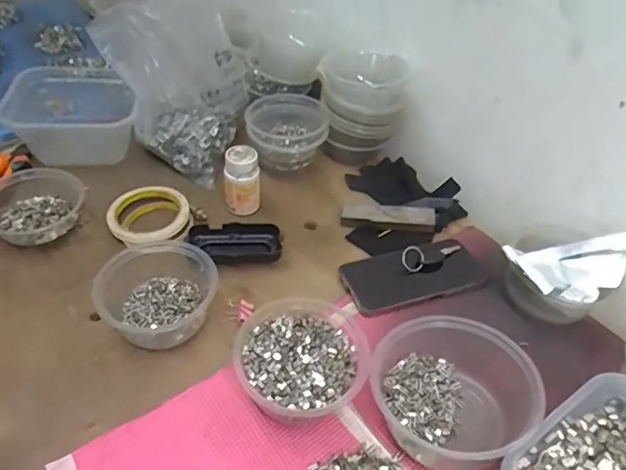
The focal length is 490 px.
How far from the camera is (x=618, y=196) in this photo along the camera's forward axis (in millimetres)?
524

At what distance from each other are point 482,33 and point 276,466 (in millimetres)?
518

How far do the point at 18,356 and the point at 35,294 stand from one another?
81 mm

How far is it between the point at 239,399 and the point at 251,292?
13.5 cm

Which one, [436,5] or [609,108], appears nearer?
[609,108]

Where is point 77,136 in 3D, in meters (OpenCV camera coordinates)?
(-0.322, -0.134, 0.672)

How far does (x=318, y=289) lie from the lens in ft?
1.89

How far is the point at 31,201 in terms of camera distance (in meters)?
0.61

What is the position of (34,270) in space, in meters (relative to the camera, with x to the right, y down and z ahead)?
(-0.320, 0.041, 0.564)

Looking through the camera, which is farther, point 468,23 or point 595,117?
point 468,23

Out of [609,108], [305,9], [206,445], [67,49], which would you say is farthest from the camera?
[67,49]

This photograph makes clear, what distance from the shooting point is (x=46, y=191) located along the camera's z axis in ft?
2.01

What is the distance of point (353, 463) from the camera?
1.353 feet

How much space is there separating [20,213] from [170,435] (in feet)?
1.16

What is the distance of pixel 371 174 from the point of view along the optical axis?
2.365 ft

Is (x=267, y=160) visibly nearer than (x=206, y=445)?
No

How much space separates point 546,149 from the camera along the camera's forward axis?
57.5 cm

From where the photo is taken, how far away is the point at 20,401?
455 mm

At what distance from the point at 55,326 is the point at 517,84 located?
58.1cm

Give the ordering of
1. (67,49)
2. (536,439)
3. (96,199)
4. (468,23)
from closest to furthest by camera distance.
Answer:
(536,439) < (468,23) < (96,199) < (67,49)

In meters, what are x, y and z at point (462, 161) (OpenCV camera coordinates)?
(0.202, -0.099, 0.663)

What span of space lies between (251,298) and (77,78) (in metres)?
0.48

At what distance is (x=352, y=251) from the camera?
0.62 m
